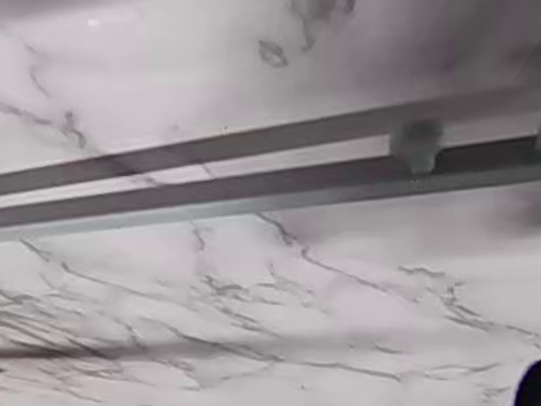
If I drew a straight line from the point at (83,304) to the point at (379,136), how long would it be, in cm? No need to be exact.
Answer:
About 15 centimetres.
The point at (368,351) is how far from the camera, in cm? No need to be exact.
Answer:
About 30 centimetres.
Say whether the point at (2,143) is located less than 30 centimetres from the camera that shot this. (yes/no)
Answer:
Yes.
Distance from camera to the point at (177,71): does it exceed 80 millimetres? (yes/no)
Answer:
Yes.
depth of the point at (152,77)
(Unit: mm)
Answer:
About 147 millimetres.
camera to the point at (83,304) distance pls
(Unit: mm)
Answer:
About 265 millimetres.
